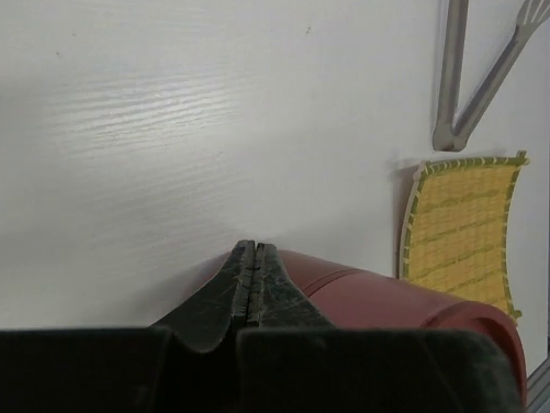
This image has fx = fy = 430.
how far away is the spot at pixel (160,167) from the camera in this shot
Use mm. 265
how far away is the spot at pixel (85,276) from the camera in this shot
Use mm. 244
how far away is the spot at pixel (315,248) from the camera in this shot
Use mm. 354
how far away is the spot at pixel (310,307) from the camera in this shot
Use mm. 87
